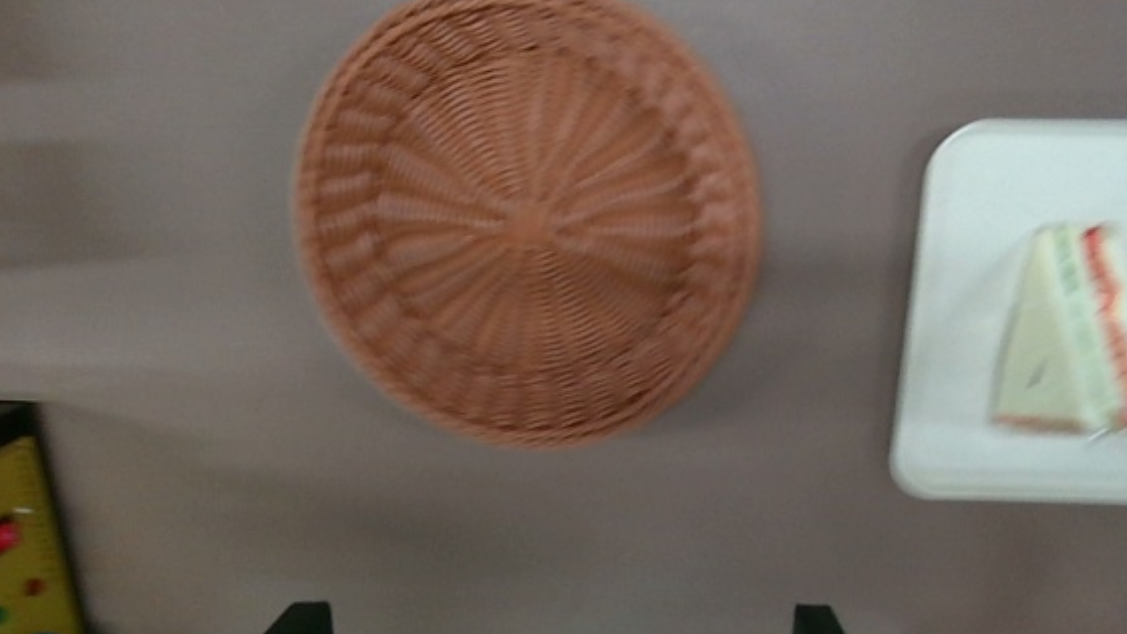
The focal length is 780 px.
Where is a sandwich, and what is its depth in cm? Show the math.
Location: (1071, 333)
Opposite edges: (1070, 432), (1081, 225)
Apparent span = √((1081 - 1070)² + (432 - 225)²) = 207 px
Real span ≈ 15.0 cm
Depth = focal length × real span / apparent span = 780 × 15.0 / 207 = 56.5 cm
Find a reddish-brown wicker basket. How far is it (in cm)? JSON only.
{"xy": [526, 210], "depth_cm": 52.4}
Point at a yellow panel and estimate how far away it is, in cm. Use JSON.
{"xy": [19, 578], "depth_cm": 59.4}
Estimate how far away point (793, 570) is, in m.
0.61
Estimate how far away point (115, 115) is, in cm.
53.5
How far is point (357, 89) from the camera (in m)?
0.47
